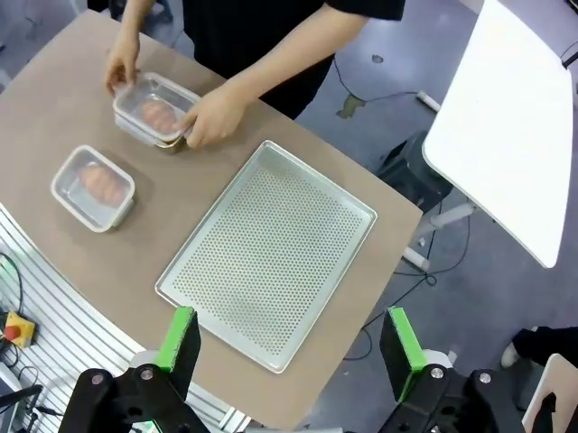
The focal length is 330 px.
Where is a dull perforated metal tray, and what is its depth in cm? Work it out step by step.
Position in the image: (265, 259)
Endpoints: (215, 334), (323, 175)
Apparent size = √((323 − 215)² + (334 − 175)²) = 192 px
Physical size ≈ 40.9 cm
Depth = focal length × physical size ÷ apparent size = 330 × 40.9 ÷ 192 = 70.3 cm
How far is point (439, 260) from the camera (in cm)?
167.5
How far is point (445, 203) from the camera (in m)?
1.757
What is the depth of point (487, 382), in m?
0.079
